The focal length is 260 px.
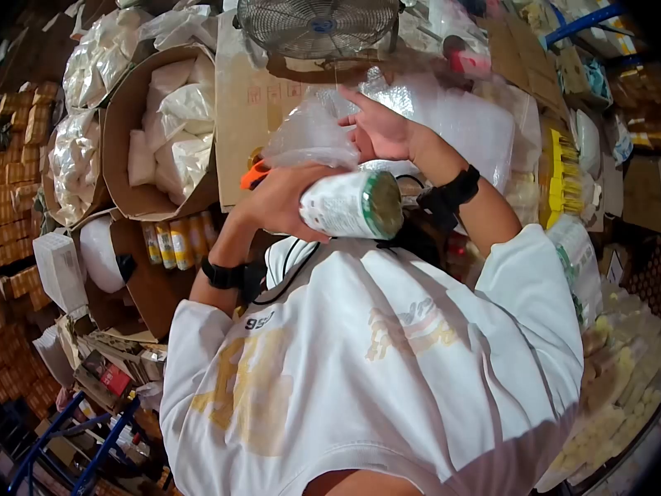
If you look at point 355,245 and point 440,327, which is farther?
point 355,245

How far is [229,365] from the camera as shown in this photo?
0.266m

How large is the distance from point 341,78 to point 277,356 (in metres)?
0.854

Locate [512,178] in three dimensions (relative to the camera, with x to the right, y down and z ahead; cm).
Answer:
(62.2, -24.0, 68.4)

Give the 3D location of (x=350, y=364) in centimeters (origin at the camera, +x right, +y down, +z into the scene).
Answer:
(2.0, 11.1, 22.4)

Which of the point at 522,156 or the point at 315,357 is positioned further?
the point at 522,156

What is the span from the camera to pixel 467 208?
336 mm

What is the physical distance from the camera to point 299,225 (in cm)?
35.2

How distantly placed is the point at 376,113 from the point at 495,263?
10.97 inches

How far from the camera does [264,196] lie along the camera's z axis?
33.5 centimetres

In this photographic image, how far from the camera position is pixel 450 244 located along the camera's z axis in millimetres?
1221

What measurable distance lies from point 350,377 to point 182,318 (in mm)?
259

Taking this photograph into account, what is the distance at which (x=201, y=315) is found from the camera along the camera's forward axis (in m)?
0.323

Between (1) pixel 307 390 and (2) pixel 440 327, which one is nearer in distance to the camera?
(1) pixel 307 390

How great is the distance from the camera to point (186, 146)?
1.023m

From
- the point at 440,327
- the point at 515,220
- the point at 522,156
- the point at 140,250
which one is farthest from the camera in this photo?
the point at 140,250

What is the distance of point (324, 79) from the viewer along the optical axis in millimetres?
737

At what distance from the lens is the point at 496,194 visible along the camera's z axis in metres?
0.315

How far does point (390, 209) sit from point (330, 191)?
7.6 cm

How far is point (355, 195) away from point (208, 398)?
0.273 meters

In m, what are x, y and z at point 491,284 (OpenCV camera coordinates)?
(0.244, 0.053, 0.328)

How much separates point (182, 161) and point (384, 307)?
1156 millimetres

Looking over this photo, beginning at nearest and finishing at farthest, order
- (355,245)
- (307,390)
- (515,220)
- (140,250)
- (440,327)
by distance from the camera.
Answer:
(307,390), (440,327), (515,220), (355,245), (140,250)
